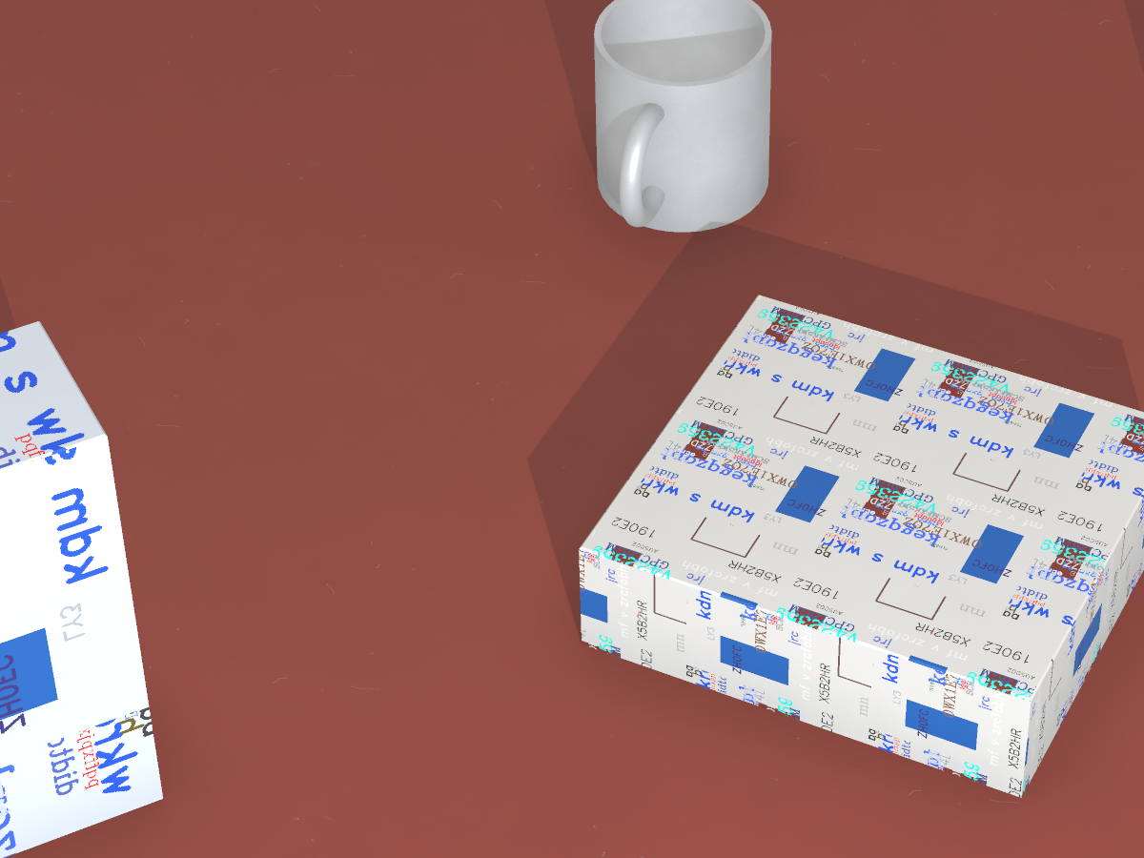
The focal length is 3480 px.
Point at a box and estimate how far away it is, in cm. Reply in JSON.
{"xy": [876, 542], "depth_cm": 136.6}
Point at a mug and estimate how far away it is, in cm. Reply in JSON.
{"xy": [683, 128], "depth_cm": 155.6}
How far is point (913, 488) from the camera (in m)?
1.388
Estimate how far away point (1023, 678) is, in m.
1.311
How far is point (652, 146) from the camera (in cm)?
156.6
